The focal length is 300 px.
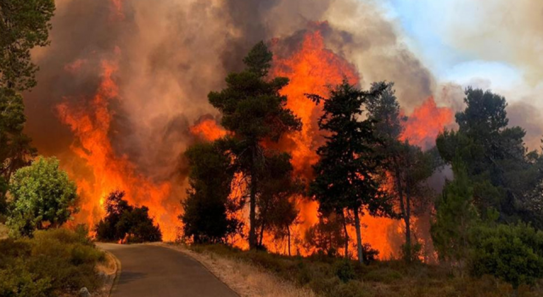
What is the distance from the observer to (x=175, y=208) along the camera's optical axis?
6494cm

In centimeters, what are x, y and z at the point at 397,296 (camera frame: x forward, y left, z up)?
(1330, -548, -646)

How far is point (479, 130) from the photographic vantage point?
3328cm

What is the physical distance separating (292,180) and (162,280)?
3208cm

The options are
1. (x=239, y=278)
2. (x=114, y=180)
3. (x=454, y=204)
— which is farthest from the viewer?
(x=114, y=180)

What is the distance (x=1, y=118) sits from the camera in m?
14.7

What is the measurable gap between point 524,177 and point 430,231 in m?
14.0

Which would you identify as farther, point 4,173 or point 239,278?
point 4,173

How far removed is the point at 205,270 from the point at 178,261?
3.74m

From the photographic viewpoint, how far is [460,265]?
20266mm

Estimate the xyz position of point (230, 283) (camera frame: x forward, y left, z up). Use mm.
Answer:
(13406, 1781, -5939)

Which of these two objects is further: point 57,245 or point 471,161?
point 471,161

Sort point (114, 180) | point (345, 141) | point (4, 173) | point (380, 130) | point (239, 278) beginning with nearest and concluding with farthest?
point (239, 278) < point (345, 141) < point (380, 130) < point (4, 173) < point (114, 180)

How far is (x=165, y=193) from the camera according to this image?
64.7 m

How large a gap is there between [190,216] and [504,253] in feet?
89.6

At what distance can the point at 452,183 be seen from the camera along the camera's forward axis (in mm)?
21859

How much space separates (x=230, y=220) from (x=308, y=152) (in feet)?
95.3

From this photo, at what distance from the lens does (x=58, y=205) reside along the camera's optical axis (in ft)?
63.1

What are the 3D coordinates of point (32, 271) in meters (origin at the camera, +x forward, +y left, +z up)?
(10.01, 7.86, -4.04)

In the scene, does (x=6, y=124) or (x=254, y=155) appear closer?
(x=6, y=124)

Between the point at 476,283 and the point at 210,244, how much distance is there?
875 inches

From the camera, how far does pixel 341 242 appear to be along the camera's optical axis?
49094 mm

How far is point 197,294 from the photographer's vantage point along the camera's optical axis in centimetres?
1147
